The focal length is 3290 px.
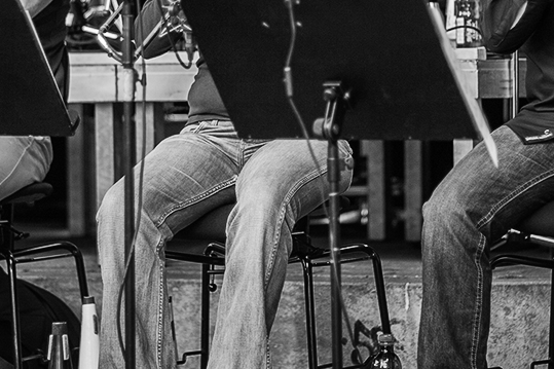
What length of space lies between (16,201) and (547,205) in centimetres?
158

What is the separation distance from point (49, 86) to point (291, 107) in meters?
0.72

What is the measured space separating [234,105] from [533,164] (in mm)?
1115

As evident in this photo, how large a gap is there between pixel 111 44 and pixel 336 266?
2572 millimetres

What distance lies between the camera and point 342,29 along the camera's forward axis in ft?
21.5

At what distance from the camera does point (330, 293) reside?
9.31m

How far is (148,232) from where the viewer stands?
7973 millimetres

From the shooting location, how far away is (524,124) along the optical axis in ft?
26.5

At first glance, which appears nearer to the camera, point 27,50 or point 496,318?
point 27,50

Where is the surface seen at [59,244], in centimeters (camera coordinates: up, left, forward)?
(-16, 58, 878)

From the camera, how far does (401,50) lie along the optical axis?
21.5 feet

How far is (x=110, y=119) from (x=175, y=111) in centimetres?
96

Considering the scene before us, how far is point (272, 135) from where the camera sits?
23.1 feet

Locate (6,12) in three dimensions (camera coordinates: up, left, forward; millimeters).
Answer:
(372, 585, 7112)

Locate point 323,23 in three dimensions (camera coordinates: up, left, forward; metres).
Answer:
(0.32, -0.09, 6.55)

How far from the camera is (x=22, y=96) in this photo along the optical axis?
742cm

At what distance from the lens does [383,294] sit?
842 cm

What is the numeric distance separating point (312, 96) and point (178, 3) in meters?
0.37

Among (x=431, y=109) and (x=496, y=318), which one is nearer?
(x=431, y=109)

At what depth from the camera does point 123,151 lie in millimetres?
9608
